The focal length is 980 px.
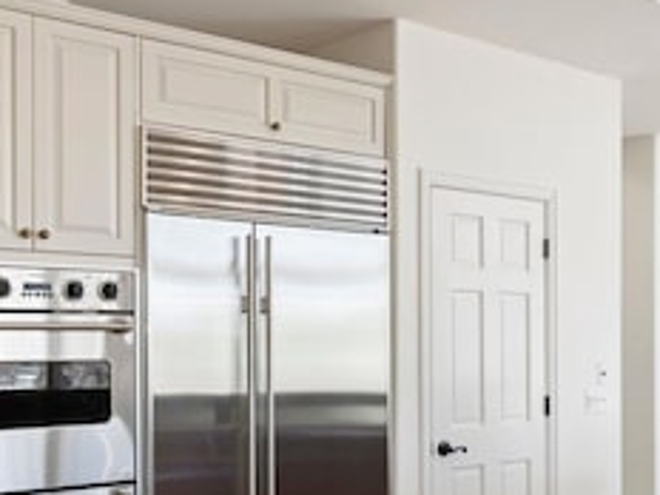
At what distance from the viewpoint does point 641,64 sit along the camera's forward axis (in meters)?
4.66

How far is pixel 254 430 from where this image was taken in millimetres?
3601

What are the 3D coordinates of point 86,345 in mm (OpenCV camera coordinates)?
(-797, 334, 3329)

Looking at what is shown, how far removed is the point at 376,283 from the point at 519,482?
1.19 metres

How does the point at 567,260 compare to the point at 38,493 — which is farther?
the point at 567,260

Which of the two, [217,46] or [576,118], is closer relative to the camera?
[217,46]

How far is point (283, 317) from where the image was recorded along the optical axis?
3.72m

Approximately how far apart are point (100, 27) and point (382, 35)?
4.01 feet

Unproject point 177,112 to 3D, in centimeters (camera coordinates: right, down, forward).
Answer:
(-53, -46, 363)

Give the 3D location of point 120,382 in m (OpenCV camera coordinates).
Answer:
(-0.70, 0.46, 3.37)

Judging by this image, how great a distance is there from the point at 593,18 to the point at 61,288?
235 cm

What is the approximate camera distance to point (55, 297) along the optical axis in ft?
10.8

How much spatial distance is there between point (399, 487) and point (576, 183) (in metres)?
1.77

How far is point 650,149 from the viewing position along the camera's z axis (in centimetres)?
609

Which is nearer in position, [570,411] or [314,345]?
[314,345]

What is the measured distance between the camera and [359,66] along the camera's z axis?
14.1 ft

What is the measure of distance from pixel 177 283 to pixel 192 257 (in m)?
0.11

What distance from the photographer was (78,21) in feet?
11.4

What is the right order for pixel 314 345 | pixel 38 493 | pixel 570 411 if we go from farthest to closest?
pixel 570 411, pixel 314 345, pixel 38 493

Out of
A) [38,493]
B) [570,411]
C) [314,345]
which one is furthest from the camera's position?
[570,411]

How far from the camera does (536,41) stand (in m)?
4.39

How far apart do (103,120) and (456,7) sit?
4.80ft

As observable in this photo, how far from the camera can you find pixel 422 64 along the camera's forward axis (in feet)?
13.9
